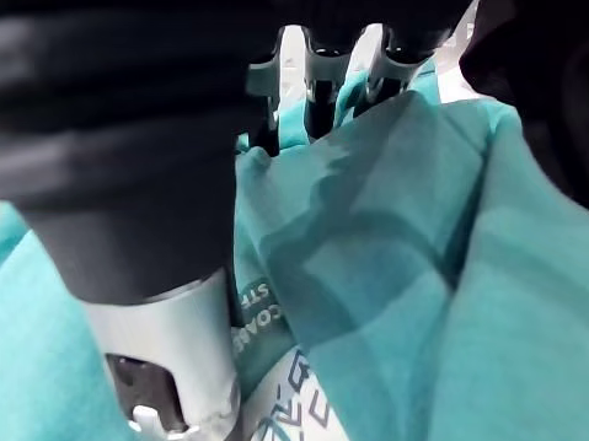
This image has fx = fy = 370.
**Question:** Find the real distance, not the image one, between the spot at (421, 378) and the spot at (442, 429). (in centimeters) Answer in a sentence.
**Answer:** distance from the spot at (421, 378) to the spot at (442, 429) is roughly 1.0 centimeters

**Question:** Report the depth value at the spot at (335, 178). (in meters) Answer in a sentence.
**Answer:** The camera is separated from the spot at (335, 178) by 0.109 meters.

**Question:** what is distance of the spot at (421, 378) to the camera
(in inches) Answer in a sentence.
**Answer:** The spot at (421, 378) has a depth from the camera of 3.3 inches.

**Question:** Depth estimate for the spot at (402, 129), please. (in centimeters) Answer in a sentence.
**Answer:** From where the picture was taken, the spot at (402, 129) is about 11.5 centimeters away.

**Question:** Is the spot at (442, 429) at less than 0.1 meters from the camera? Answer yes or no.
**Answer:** yes

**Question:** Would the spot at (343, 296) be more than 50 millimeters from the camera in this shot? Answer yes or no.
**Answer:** yes

